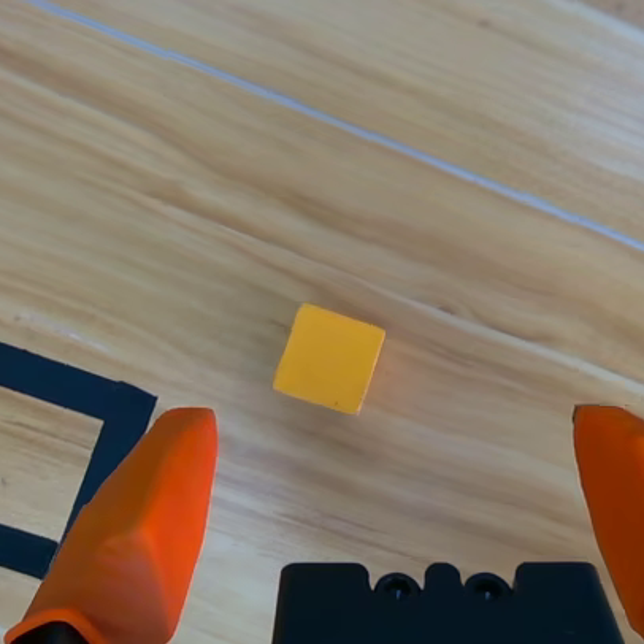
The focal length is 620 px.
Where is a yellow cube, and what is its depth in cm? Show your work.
Position in the image: (330, 356)
Endpoints: (314, 402), (344, 316)
Span in pixels = sqrt((344 - 314)^2 + (402 - 316)^2) = 91 px
Real span: about 3.9 cm
Depth = focal length * real span / span in pixels = 620 * 3.9 / 91 = 26.6 cm
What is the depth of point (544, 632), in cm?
7.3
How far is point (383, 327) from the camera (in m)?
0.31
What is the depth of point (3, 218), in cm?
28.8
